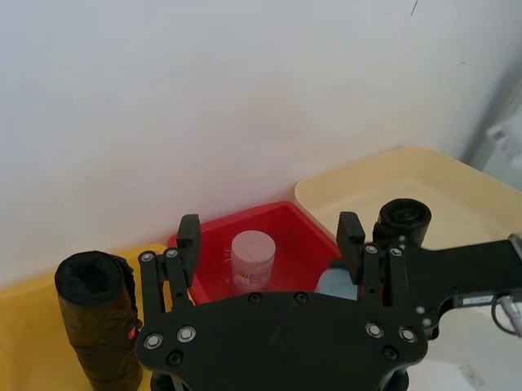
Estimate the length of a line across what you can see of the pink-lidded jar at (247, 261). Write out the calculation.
Physical size: about 4.9 cm
Opposite edges: (231, 261), (273, 261)
Size in the image = 273 - 231 = 42 px
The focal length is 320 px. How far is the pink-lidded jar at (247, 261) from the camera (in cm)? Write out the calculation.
Depth = focal length * physical size / size in the image = 320 * 4.9 / 42 = 37.3 cm
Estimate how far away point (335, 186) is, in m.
0.567
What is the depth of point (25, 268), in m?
0.315
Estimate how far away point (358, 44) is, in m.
0.418
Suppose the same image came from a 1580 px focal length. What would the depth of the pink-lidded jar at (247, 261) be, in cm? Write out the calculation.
Depth = focal length * physical size / size in the image = 1580 * 4.9 / 42 = 184.3 cm
